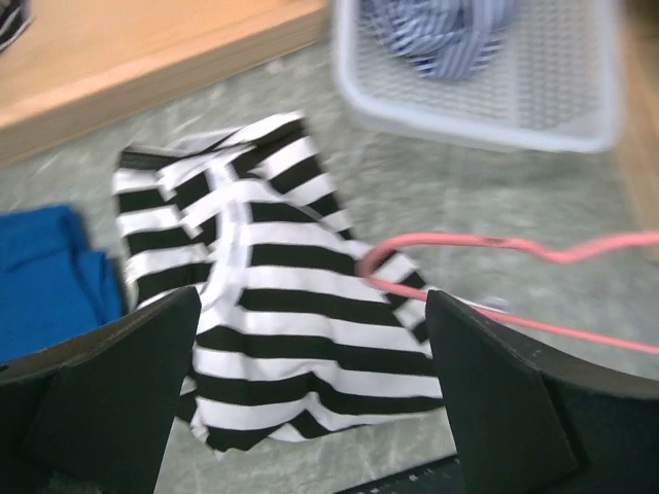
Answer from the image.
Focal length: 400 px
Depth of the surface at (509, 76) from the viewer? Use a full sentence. The distance from the camera to the surface at (509, 76) is 0.463 metres.
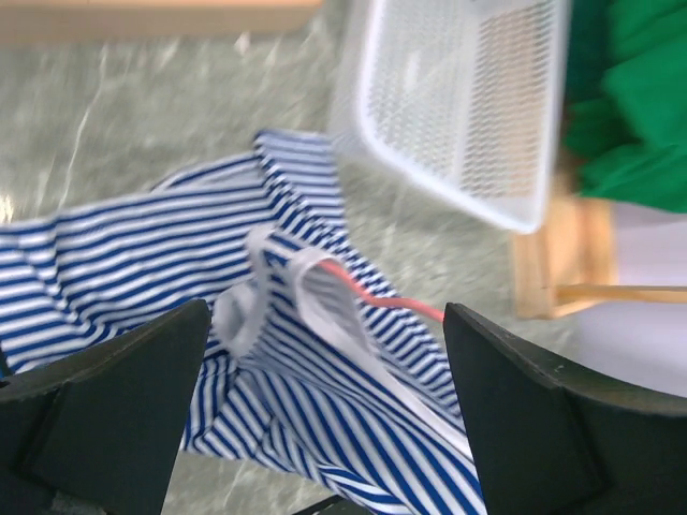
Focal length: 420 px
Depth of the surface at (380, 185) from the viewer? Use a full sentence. The distance from the camera to the surface at (380, 185) is 0.446 metres.
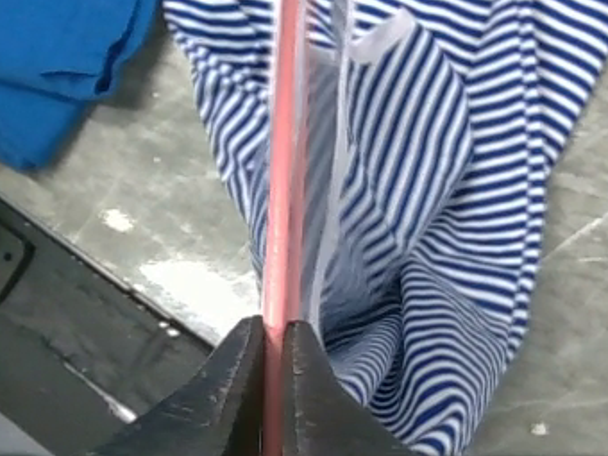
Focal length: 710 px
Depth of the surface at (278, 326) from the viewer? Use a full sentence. The distance from the camera to the surface at (278, 326) is 0.137 metres.
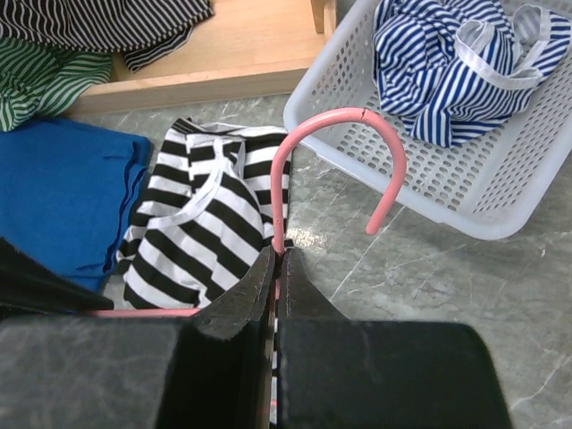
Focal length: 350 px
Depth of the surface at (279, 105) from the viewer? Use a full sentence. The distance from the camera to the surface at (279, 105) is 0.511 metres.
